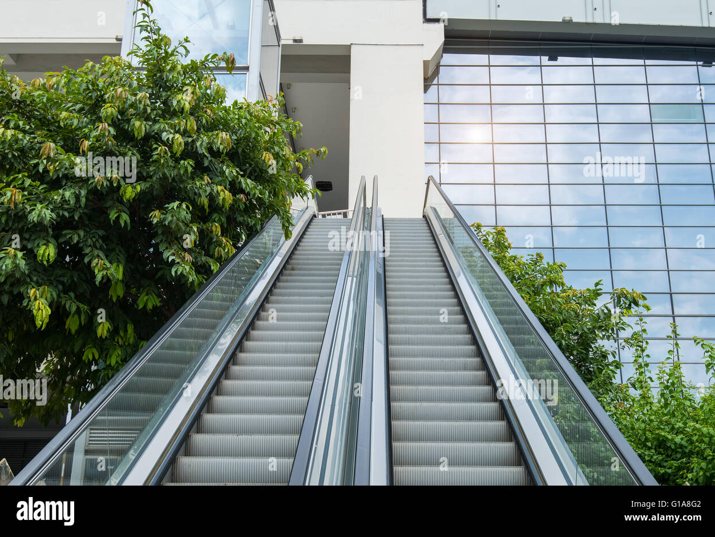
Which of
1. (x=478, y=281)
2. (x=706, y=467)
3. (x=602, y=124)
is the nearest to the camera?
(x=706, y=467)

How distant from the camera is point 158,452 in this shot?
149 inches

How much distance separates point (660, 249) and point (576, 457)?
1671cm

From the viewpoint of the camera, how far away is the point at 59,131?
210 inches

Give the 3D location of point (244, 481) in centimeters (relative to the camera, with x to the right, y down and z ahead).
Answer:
(-76, 142, 379)

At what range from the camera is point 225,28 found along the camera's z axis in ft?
36.3

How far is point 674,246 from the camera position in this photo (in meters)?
18.0

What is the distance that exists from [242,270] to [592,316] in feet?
16.5

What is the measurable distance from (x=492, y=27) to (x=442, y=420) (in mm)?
16940

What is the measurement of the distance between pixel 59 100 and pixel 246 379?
322 cm

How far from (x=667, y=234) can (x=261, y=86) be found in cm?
1385

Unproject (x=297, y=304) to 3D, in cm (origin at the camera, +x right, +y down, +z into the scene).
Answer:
(-76, 45, 717)

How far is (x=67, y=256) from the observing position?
5.36 m

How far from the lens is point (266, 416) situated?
4.47m

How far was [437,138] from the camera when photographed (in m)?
18.7

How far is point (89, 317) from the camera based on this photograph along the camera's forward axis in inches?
209

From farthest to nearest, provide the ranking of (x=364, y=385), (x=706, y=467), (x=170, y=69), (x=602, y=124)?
1. (x=602, y=124)
2. (x=170, y=69)
3. (x=706, y=467)
4. (x=364, y=385)

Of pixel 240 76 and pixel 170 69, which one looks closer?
pixel 170 69

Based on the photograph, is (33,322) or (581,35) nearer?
(33,322)

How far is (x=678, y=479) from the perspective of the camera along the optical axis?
5.24 metres

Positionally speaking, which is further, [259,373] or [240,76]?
[240,76]

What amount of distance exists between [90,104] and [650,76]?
764 inches

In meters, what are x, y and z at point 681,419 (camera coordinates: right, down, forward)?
(3.25, 1.51, 5.66)
